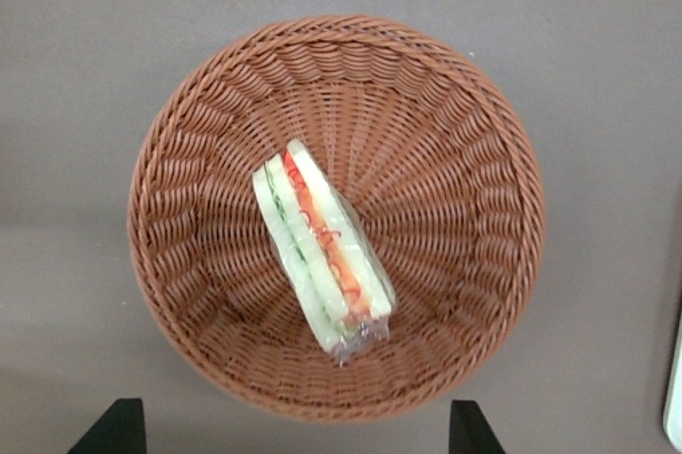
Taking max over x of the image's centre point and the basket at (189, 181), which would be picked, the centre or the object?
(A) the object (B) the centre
B
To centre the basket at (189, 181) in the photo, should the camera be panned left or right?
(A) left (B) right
A
